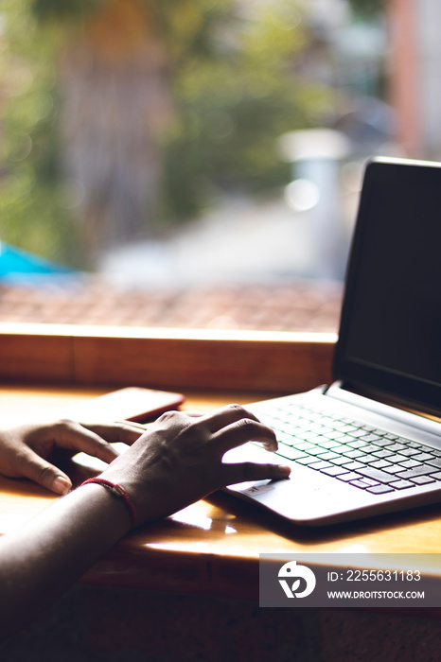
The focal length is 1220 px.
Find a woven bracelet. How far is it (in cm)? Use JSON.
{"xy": [116, 493], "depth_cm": 115.1}
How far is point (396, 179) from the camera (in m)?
1.421
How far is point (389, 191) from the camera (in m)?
1.436
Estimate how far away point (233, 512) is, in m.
1.208
